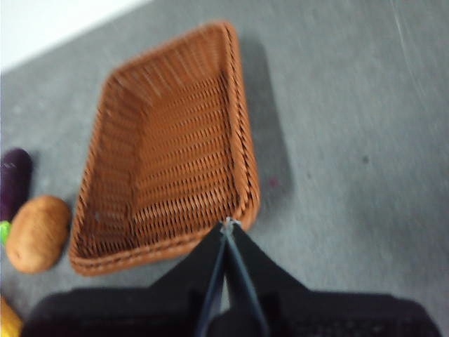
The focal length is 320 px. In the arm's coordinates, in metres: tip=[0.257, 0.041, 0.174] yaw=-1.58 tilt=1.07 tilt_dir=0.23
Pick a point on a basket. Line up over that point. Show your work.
Basket: at (168, 150)
Where the gripper would land: (309, 312)
Offset right in the picture ≈ -0.140 m
Offset up in the picture ≈ 0.193 m
Picture right, in the arm's axes = (cos(yaw), sin(yaw)) = (cos(-1.58), sin(-1.58)) = (-0.009, -1.000)
Picture up, in the arm's axes = (-sin(yaw), cos(yaw)) = (1.000, -0.009)
Move = offset right · picture right + offset up · picture up = -0.140 · (-0.009, -1.000) + 0.193 · (1.000, -0.009) = (0.194, 0.138) m
Target = tip + move = (0.257, 0.041) + (0.194, 0.138) = (0.451, 0.179) m
Length of the move = √(0.194² + 0.138²) = 0.238 m
Lined up before moving (within 0.02 m)? 0.238 ≥ 0.02, so no
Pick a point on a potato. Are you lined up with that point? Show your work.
Potato: at (38, 232)
Where the gripper would land: (309, 312)
Offset right in the picture ≈ -0.277 m
Offset up in the picture ≈ 0.095 m
Picture right, in the arm's axes = (cos(yaw), sin(yaw)) = (cos(-1.58), sin(-1.58)) = (-0.009, -1.000)
Picture up, in the arm's axes = (-sin(yaw), cos(yaw)) = (1.000, -0.009)
Move = offset right · picture right + offset up · picture up = -0.277 · (-0.009, -1.000) + 0.095 · (1.000, -0.009) = (0.097, 0.276) m
Target = tip + move = (0.257, 0.041) + (0.097, 0.276) = (0.354, 0.317) m
Length of the move = √(0.097² + 0.276²) = 0.293 m
Lined up (within 0.02 m)? 0.293 ≥ 0.02, so no
